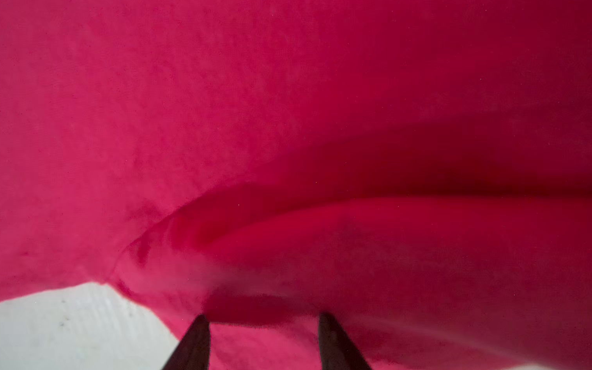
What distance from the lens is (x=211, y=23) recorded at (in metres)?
0.072

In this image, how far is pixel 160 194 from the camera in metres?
0.090

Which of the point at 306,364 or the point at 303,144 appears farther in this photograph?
the point at 306,364

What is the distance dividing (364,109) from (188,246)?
0.072 metres

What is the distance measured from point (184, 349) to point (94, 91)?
0.265 feet

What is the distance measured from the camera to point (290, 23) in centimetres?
7.2

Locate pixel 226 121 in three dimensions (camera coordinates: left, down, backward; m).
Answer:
(0.022, -0.019, -0.082)

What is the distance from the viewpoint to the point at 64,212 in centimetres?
9.2

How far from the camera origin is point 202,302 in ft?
0.325

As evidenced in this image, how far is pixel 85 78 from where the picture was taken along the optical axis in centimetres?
7.7

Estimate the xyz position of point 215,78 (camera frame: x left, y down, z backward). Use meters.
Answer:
(0.025, -0.031, -0.077)

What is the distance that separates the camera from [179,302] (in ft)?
0.328

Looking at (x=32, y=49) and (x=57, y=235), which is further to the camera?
(x=57, y=235)

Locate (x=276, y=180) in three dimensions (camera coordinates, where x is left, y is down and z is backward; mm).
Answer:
(7, -1, -87)

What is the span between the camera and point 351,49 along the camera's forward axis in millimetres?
76

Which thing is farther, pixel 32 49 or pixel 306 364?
pixel 306 364

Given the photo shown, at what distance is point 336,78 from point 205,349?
0.295 feet

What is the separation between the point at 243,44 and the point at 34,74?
0.238 feet

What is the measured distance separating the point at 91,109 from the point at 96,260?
58mm

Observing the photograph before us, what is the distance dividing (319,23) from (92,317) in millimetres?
146

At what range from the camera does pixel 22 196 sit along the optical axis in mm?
91
